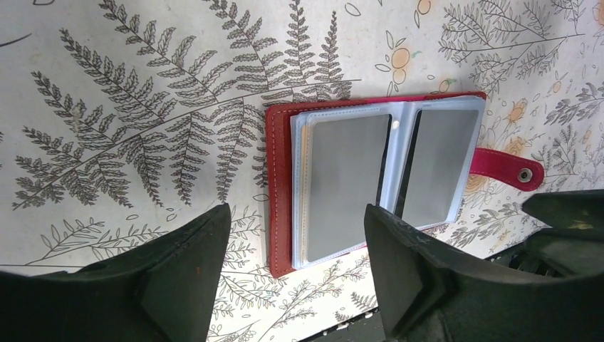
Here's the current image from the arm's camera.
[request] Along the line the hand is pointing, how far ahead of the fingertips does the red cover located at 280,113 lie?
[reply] 4 cm
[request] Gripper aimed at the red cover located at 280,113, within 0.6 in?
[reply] Nope
